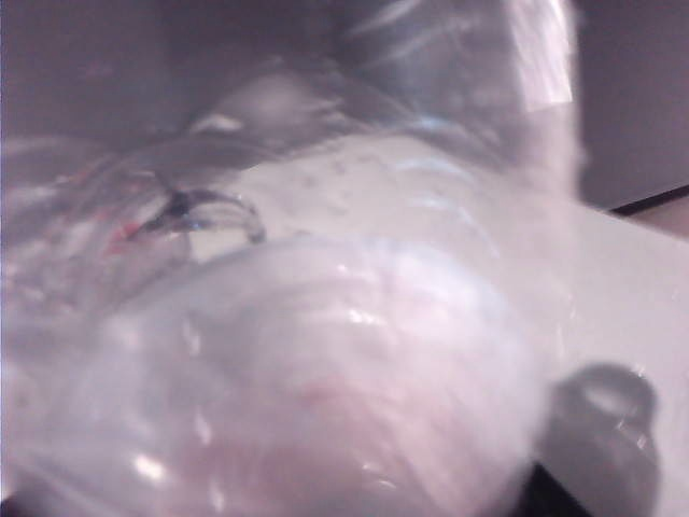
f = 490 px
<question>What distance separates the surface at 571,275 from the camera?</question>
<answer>~0.296 metres</answer>
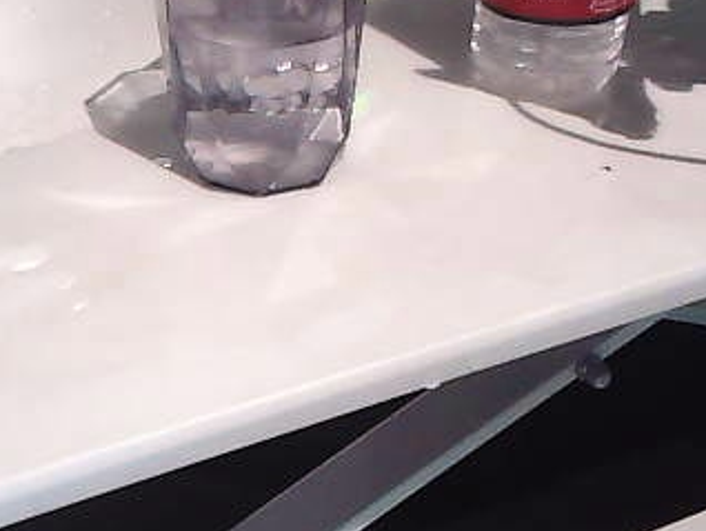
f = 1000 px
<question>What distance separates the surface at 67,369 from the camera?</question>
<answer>~0.304 metres</answer>
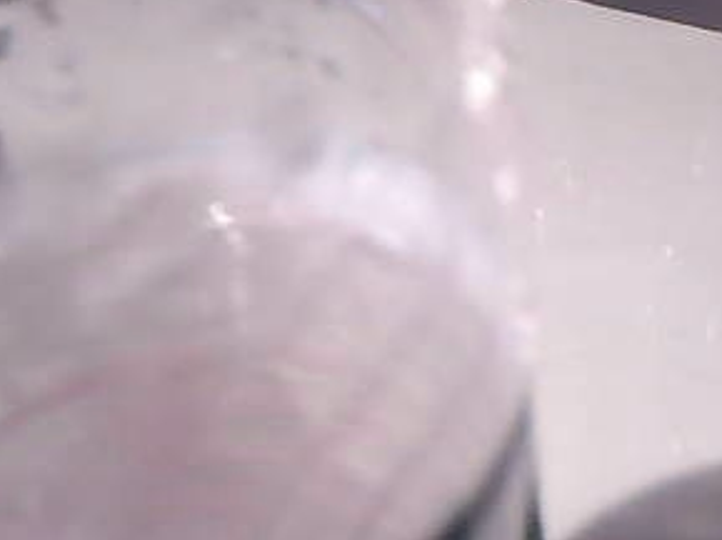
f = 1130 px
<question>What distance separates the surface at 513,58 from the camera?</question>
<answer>~0.427 metres</answer>
